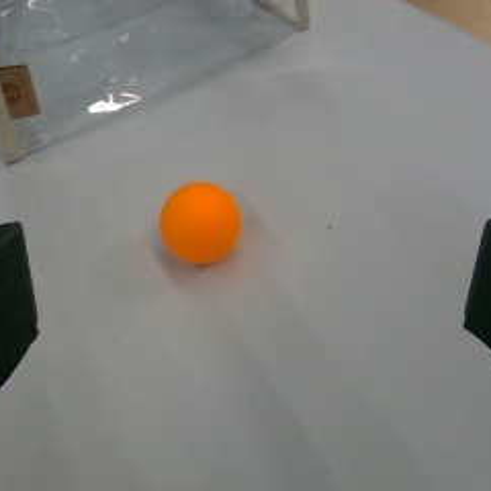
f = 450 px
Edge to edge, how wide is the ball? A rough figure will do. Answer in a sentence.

The ball measures 0.04 m across.

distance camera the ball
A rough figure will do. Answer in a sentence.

The distance from the camera to the ball is 0.21 m.

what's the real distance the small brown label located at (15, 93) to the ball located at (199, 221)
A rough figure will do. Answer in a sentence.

The distance of the small brown label from the ball is about 0.14 m.

